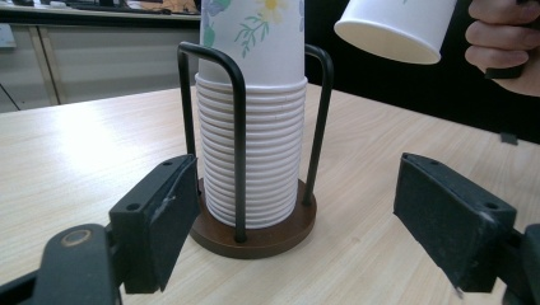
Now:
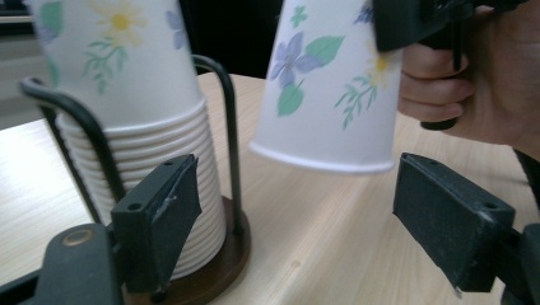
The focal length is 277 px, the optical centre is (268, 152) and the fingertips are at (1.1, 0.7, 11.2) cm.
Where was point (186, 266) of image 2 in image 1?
[265, 219]
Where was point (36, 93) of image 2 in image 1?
[199, 49]
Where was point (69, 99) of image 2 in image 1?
[224, 55]
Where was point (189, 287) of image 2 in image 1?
[265, 237]
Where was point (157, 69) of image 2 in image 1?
[285, 44]
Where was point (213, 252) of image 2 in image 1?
[286, 213]
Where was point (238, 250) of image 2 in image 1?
[306, 218]
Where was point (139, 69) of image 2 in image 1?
[274, 41]
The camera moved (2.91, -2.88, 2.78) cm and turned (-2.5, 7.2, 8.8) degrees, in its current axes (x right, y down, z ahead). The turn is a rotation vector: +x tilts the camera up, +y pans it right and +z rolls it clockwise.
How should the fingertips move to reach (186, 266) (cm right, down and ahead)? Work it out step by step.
In image 1: (265, 219)
Lens distortion: small
Corrected for the turn = (265, 219) rotated by (2.5, -7.2, -8.8) degrees = (240, 209)
Disparity in y = 209 - 266 = -57 px
Pixels from centre = 209 - 152 = 57 px
Depth = (focal length * move down - pixels from centre * move ahead) / disparity = (277 * (-2.88) - 57 * 2.78) / (-57) = (-797.76 - 158.46) / (-57) = -956.22 / (-57) = 16.8 cm
Right of the camera = (x - centre x) * depth / focal length = (186 - 268) * 16.8 / 277 = -5.0 cm
Down from the camera = (y - centre y) * depth / focal length = (266 - 152) * 16.8 / 277 = 6.9 cm
Offset = (right, down, depth) - fingertips = (-5.0, 6.9, 16.8) - (1.1, 0.7, 11.2) = (-6.1, 6.2, 5.6) cm
Between the fingers? no
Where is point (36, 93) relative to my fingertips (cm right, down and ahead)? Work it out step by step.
In image 1: (199, 49)
Lens distortion: small
Corrected for the turn = (199, 49) rotated by (2.5, -7.2, -8.8) degrees = (142, 45)
Disparity in x = 142 - 36 = 106 px
Pixels from centre = 142 - 268 = -126 px
Depth = (focal length * move right - pixels from centre * move ahead) / disparity = (277 * 2.91 - (-126) * 2.78) / 106 = (806.07 - (-350.28)) / 106 = 1156.35 / 106 = 10.9 cm
Right of the camera: about -9.3 cm
Down from the camera: about -2.3 cm
Offset = (right, down, depth) - fingertips = (-9.3, -2.3, 10.9) - (1.1, 0.7, 11.2) = (-10.4, -3.0, -0.3) cm
Between the fingers? no
